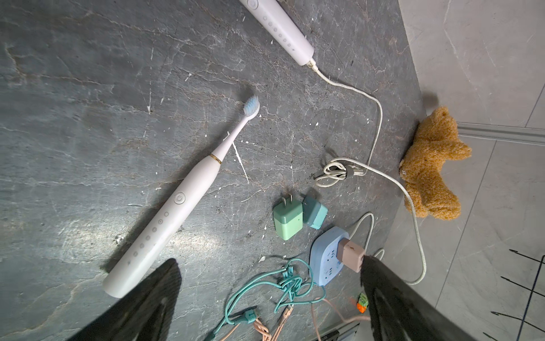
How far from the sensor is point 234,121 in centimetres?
21.4

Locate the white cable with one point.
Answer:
(381,118)

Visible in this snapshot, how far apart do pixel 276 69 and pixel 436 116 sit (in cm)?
57.3

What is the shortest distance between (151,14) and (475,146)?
0.961 meters

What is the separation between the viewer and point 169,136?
0.177m

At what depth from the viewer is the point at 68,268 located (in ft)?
0.505

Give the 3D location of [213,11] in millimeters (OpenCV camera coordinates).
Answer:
(-54, -131, 177)

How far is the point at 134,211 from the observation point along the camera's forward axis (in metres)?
0.174

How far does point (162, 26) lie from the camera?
0.156 m

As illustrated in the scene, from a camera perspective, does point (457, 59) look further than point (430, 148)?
No

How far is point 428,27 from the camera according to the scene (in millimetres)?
417

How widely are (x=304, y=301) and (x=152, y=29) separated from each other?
1.611ft

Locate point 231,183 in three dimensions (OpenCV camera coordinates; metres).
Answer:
(-0.048, 0.024, 0.231)

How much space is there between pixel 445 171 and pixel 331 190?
61.2cm

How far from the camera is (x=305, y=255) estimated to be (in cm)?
37.7

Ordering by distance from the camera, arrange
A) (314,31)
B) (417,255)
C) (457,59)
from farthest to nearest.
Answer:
(417,255), (457,59), (314,31)

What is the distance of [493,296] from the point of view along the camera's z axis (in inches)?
21.39

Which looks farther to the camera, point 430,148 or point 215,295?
point 430,148
